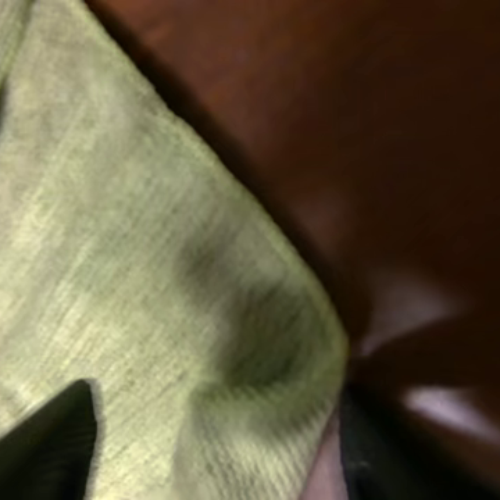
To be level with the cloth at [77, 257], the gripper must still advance 54 mm.
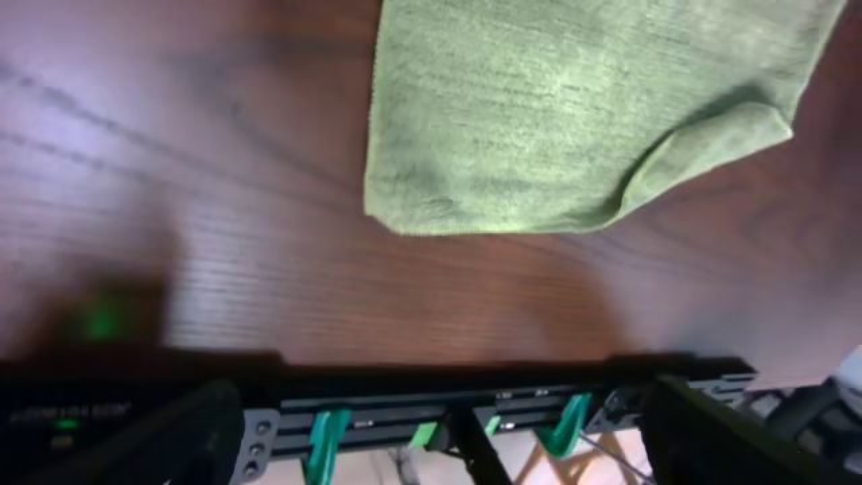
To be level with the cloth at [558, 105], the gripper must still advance 183 mm.
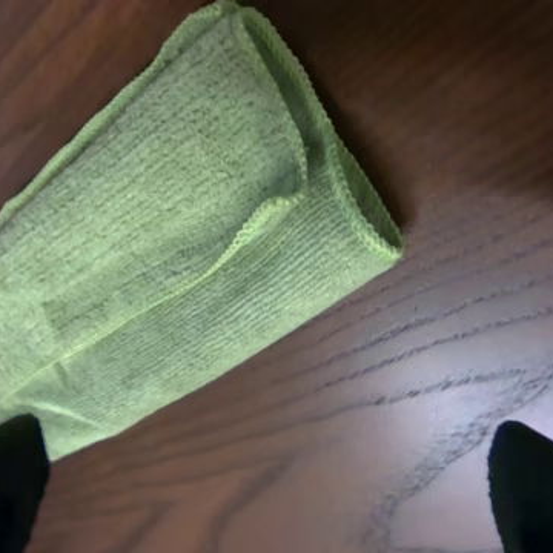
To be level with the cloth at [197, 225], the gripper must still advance 91 mm.
